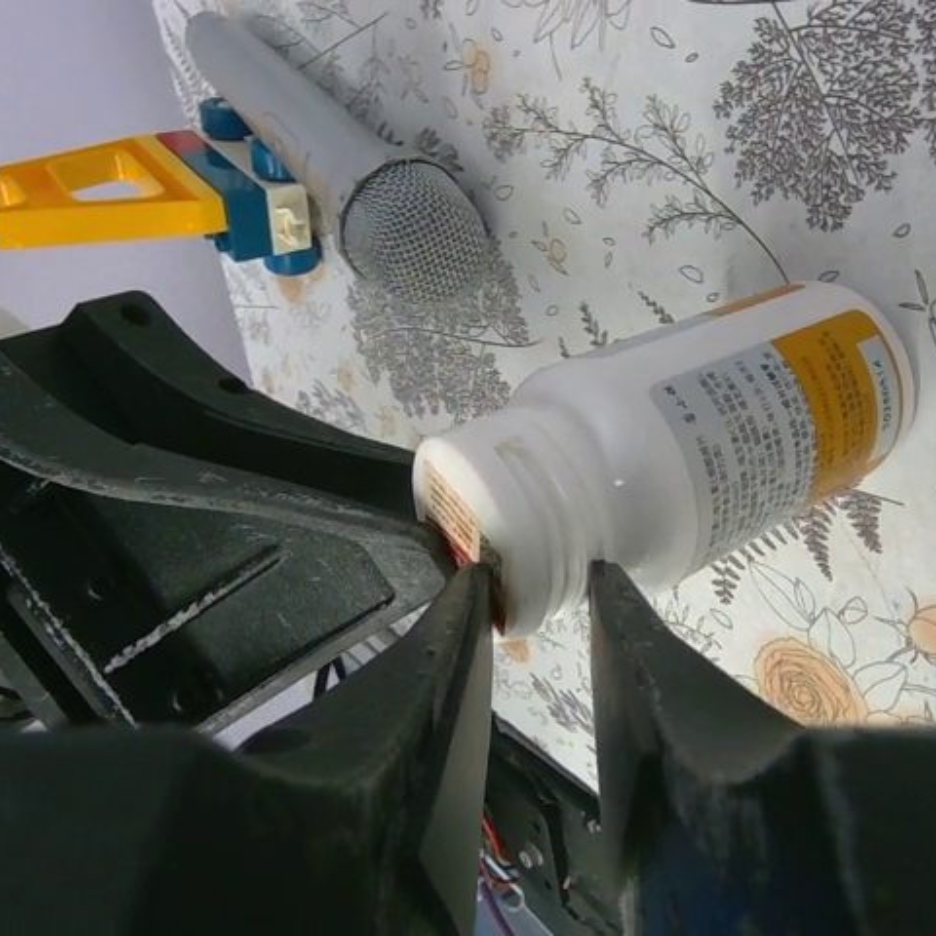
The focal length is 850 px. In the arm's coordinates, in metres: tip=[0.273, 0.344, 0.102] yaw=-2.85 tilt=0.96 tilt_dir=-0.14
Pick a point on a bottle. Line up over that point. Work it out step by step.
Bottle: pixel (708, 439)
Where the gripper would land: (875, 423)
Offset right in the picture ≈ 0.006 m (as if seen from straight overhead; perspective puts the point's pixel left of the landing spot)
Offset up in the picture ≈ 0.020 m
Picture right, in the arm's axes = (cos(yaw), sin(yaw)) = (cos(-2.85), sin(-2.85)) = (-0.958, -0.287)
Picture up, in the arm's axes = (-sin(yaw), cos(yaw)) = (0.287, -0.958)
Move = offset right · picture right + offset up · picture up = 0.006 · (-0.958, -0.287) + 0.020 · (0.287, -0.958) = (0.000, -0.021) m
Target = tip + move = (0.273, 0.344) + (0.000, -0.021) = (0.273, 0.323) m
Distance to move = √(0.000² + (-0.021)²) = 0.021 m
Lined up before the move (within 0.02 m)? 0.021 ≥ 0.02, so no
